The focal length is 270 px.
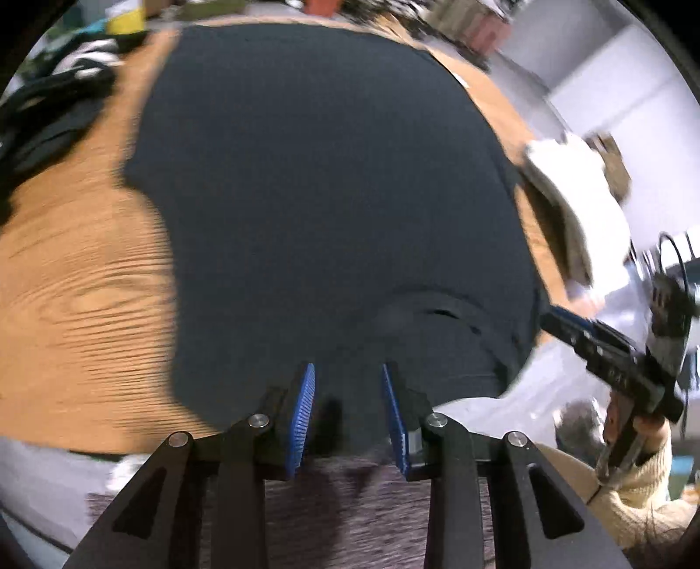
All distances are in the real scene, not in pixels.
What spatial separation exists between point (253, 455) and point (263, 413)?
0.02 meters

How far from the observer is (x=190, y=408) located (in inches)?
5.52

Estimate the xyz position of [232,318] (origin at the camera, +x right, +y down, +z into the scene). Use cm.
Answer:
(-7.2, 1.4, 15.8)

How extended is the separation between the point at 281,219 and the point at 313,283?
5.0 centimetres

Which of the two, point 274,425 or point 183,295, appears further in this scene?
point 183,295

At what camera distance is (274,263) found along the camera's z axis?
17.0 cm

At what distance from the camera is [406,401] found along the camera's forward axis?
87 millimetres

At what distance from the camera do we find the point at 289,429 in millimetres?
75

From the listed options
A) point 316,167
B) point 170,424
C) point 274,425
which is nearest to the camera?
point 274,425

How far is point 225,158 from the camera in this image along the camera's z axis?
16.7cm

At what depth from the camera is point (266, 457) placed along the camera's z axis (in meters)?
0.06

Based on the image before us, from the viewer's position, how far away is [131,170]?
0.14 metres

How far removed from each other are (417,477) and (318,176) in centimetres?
19.4

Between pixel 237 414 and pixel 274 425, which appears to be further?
pixel 237 414

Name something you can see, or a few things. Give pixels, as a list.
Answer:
- cream garment (568, 197)
- wooden table (79, 280)
- black T-shirt (333, 210)
- folded-in sleeve (437, 333)

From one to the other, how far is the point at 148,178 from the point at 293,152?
118 mm

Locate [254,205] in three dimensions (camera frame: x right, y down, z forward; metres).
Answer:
(-0.063, -0.063, 0.169)

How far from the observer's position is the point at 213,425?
0.14 metres
